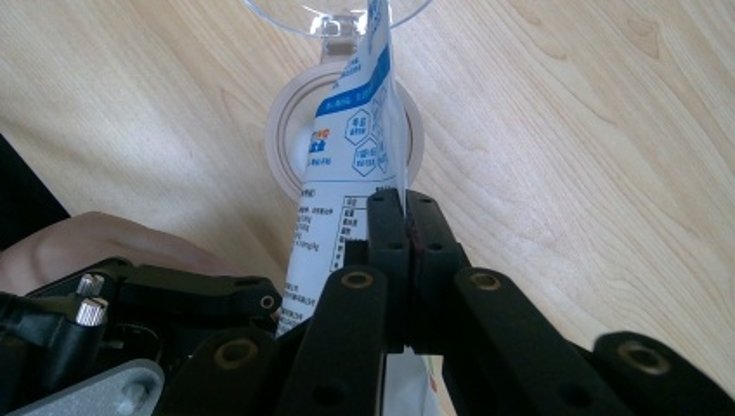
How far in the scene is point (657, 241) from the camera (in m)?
0.298

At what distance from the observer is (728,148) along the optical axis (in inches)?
11.88

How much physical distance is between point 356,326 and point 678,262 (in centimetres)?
34.8

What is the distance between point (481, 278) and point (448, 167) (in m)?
0.217

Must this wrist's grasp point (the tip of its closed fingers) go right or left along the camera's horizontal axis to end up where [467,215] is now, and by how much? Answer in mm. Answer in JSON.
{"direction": "right", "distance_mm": 67}

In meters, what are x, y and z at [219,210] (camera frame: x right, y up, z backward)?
(-0.107, -0.002, -0.273)

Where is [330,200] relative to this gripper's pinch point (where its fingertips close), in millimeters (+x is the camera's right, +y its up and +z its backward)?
(-22, 9, -23)

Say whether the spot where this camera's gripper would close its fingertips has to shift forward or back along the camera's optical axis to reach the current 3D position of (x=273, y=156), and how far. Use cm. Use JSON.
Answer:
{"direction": "forward", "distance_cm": 7.1}

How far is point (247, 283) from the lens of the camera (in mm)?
128

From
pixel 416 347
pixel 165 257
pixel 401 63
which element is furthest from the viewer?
pixel 401 63

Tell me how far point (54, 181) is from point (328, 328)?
0.982ft

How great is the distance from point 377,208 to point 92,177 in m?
0.257

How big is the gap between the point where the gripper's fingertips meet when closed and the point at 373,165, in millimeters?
27

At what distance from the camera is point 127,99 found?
268mm

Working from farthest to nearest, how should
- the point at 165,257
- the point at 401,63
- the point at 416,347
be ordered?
the point at 401,63
the point at 165,257
the point at 416,347

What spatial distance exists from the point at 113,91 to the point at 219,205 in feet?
0.363

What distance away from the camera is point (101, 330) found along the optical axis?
8.8 cm

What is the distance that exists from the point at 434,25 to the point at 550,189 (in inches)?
6.07

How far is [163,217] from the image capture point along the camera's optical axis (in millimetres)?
270

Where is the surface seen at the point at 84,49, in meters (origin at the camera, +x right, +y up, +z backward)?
(-0.201, 0.113, -0.266)

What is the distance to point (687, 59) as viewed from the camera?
11.74 inches

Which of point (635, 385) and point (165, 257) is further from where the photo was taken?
point (165, 257)

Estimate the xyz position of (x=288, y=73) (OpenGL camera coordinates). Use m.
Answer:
(-0.057, 0.099, -0.276)

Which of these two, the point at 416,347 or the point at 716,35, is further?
the point at 716,35

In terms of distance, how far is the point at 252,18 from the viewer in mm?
274

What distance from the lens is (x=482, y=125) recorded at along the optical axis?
287mm
